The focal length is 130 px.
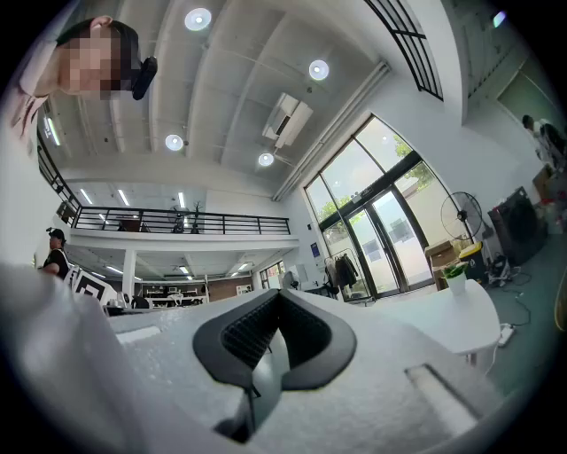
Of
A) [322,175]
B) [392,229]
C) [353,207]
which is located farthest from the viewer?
[322,175]

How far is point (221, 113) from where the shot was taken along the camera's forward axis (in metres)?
3.445

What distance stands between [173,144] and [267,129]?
2.716 metres

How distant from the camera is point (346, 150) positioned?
3.590 m

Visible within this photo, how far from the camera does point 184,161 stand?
4547 millimetres

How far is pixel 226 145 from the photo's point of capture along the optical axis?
14.251ft

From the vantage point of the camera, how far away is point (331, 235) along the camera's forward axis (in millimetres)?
4093

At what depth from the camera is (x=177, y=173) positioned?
169.55 inches

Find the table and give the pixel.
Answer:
[461, 323]

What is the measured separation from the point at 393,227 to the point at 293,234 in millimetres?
3451

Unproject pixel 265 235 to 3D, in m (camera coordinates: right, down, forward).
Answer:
(-0.485, 0.363, 4.374)

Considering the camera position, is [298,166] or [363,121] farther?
[298,166]

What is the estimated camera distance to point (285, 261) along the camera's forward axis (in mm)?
5695

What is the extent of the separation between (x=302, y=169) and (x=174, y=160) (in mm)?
5160

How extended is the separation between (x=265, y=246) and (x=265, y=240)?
0.680 feet

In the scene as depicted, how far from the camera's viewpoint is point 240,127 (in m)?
3.915

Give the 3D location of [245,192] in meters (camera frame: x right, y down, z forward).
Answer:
(-1.396, -1.285, 5.316)

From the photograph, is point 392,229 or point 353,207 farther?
point 353,207
